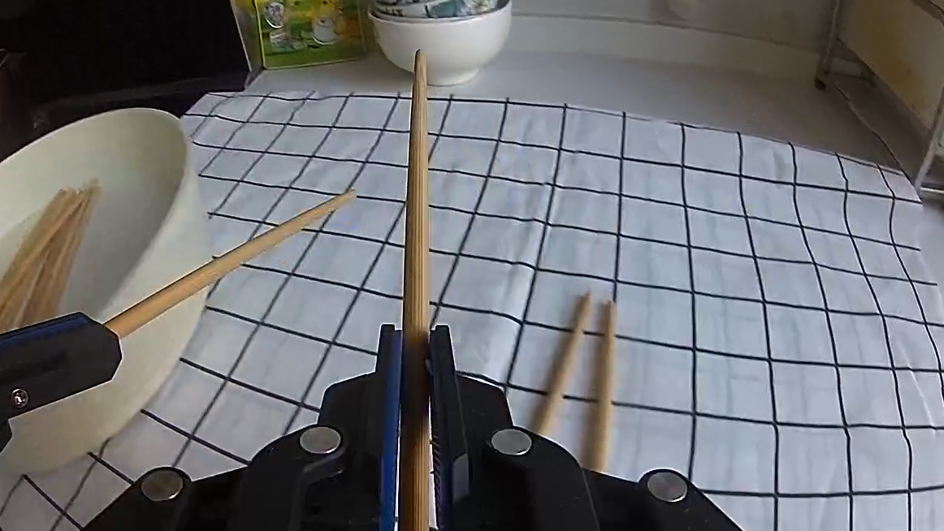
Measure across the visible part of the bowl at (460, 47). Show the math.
Actual size ≈ 11.2 cm
Edges: (384, 53), (508, 33)
Size in pixels = √((508 - 384)² + (53 - 33)²) = 126 px
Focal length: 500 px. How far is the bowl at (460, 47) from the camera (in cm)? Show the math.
Depth = focal length · actual size / size in pixels = 500 · 11.2 / 126 = 44.4 cm
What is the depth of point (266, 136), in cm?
41.9
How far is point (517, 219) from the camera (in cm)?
30.9
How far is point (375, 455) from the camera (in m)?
0.07
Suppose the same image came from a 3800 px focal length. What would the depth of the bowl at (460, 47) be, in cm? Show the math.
Depth = focal length · actual size / size in pixels = 3800 · 11.2 / 126 = 337.8 cm
